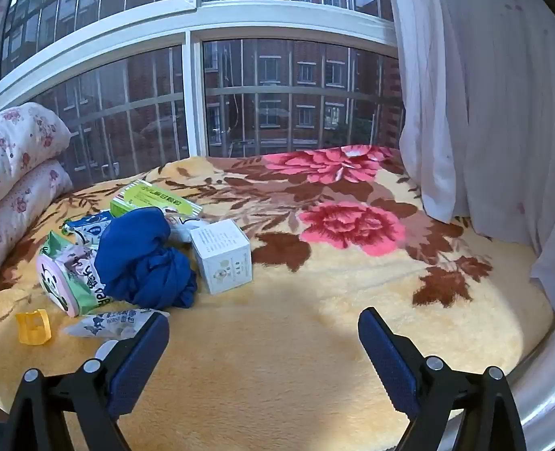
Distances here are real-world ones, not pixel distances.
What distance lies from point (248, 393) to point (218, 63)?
2.733ft

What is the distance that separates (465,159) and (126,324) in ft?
2.285

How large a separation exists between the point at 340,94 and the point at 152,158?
0.691 m

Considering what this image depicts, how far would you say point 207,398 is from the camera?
6.07 inches

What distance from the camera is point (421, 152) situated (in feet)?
1.689

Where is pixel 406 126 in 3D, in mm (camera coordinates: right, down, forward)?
(323, -252, 525)

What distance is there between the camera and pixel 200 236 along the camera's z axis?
291 millimetres

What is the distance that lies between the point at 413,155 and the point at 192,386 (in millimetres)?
635

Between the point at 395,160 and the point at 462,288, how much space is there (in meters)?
0.551

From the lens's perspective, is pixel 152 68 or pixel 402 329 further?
pixel 152 68

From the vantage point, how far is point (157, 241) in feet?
0.758

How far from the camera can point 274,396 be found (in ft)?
0.531

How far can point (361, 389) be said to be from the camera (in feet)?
0.540

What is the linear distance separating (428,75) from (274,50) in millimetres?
478

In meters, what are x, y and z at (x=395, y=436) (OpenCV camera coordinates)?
(0.099, 0.164, 0.125)

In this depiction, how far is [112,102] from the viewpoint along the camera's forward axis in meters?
0.642

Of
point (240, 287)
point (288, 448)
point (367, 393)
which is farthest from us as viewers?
point (240, 287)

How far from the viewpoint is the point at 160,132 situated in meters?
0.738

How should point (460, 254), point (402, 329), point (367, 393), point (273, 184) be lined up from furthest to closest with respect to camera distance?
point (273, 184) > point (460, 254) > point (402, 329) > point (367, 393)

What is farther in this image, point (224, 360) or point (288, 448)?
point (224, 360)

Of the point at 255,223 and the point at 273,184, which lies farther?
the point at 273,184

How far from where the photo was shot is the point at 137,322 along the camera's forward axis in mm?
195

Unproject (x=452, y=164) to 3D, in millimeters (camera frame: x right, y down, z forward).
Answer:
(398, -146, 450)
